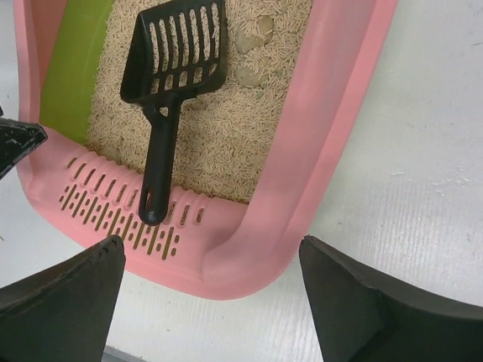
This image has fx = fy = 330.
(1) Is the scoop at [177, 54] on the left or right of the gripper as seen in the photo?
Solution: left
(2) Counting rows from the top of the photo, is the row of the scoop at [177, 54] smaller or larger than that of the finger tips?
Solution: smaller
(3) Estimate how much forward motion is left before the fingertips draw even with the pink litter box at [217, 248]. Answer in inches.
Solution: 1.6
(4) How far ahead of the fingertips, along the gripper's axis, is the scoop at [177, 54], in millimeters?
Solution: 229
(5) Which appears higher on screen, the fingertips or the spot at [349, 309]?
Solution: the fingertips
